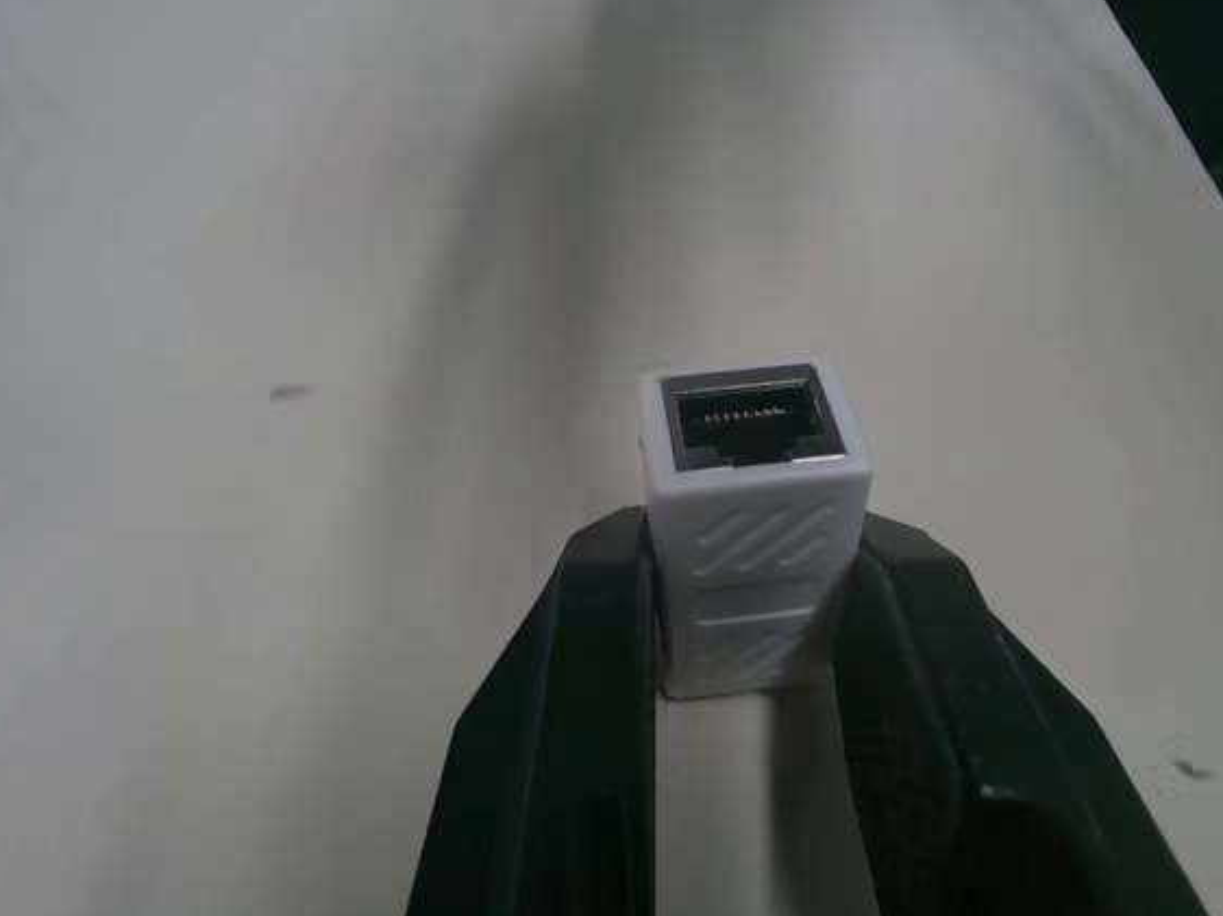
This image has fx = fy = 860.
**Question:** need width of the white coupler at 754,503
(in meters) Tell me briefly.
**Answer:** The width of the white coupler at 754,503 is 0.020 meters.

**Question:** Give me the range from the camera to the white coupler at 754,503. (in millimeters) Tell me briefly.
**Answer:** The distance between the lens and the white coupler at 754,503 is 78 millimeters.

